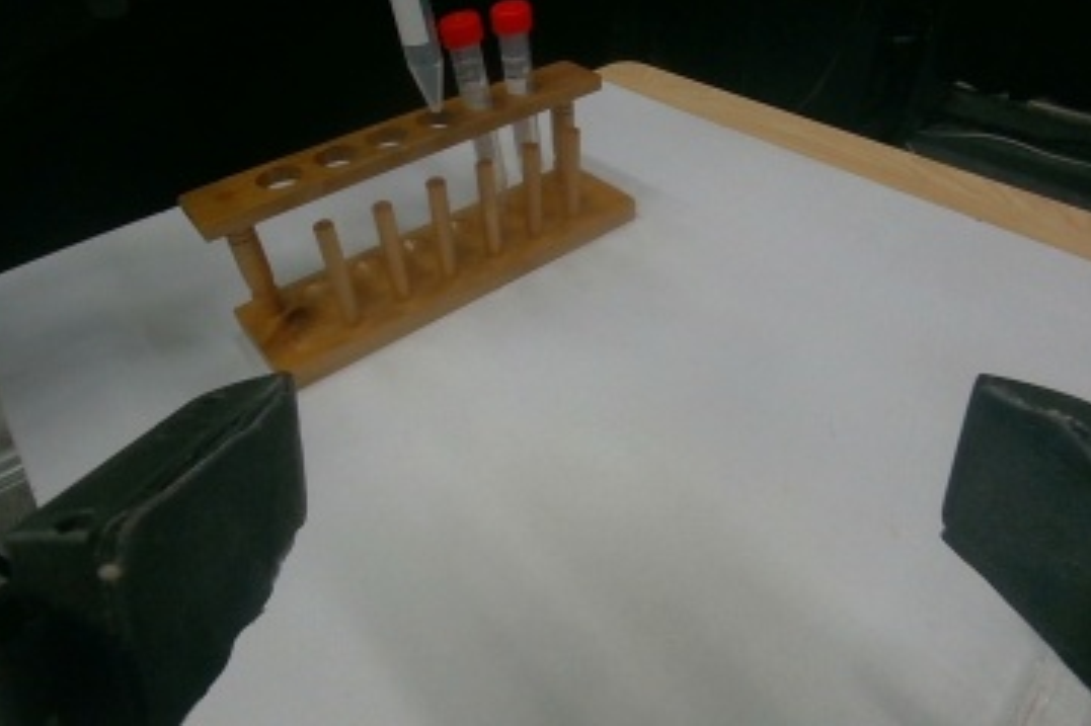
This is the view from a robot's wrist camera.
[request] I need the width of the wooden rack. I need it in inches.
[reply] About 4.1 inches
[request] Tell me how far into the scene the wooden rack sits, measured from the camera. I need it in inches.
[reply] About 13.7 inches
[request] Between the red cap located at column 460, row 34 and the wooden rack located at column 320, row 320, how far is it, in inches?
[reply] About 6.4 inches
